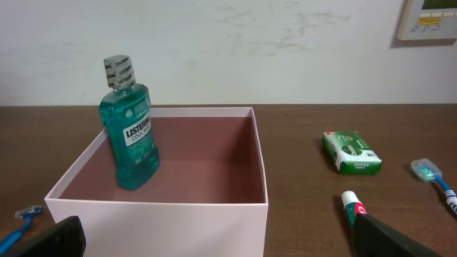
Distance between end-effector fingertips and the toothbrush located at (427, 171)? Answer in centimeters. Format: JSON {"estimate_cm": 40.5}
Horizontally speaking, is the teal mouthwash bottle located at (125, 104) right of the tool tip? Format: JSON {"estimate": false}
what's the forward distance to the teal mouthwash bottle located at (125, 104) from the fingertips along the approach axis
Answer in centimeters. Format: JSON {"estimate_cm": 22.6}
